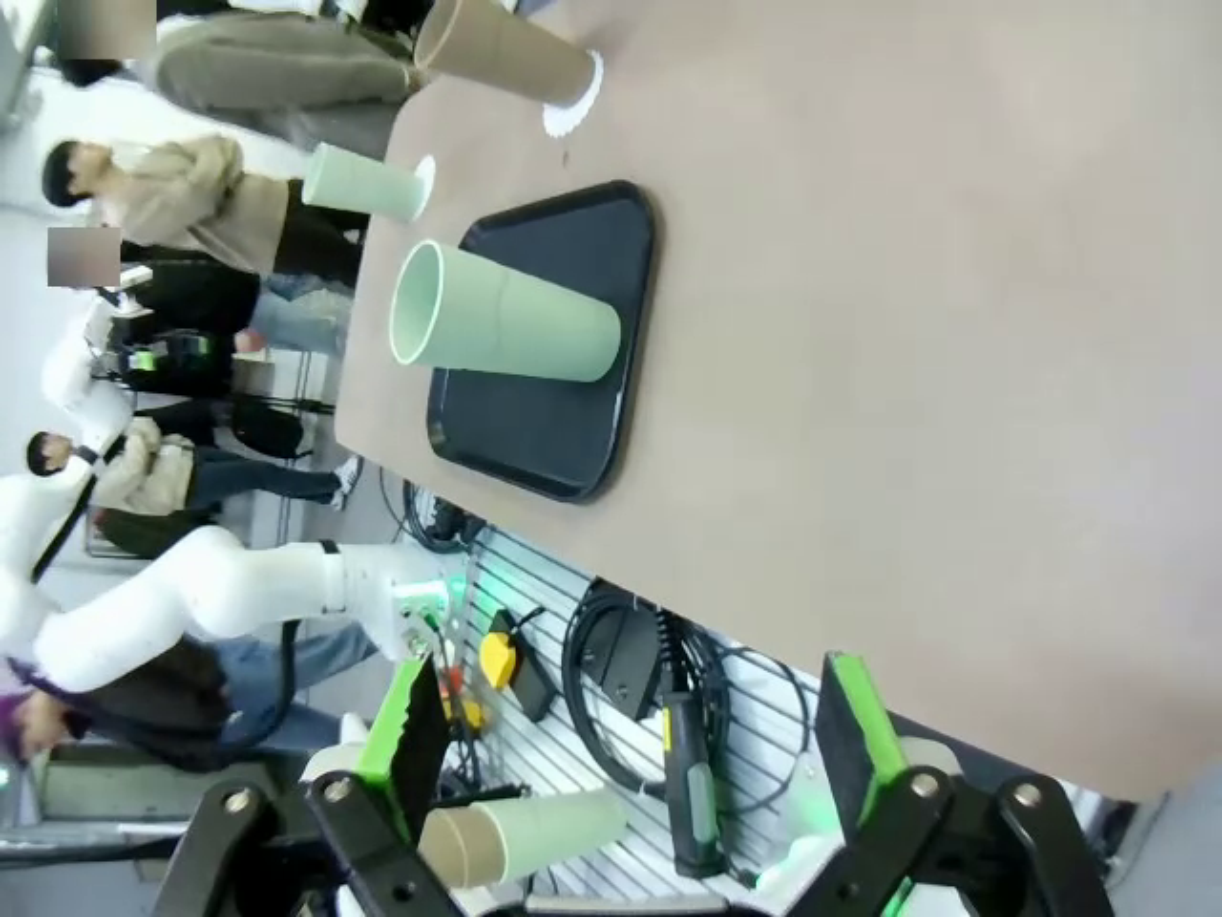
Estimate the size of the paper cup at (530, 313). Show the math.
Real size ≈ 17.2 cm
Edge pixels: (393, 300), (619, 322)
Apparent size = √((619 − 393)² + (322 − 300)²) = 227 px
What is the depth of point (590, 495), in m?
0.543
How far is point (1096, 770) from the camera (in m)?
0.244
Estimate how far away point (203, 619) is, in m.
0.795
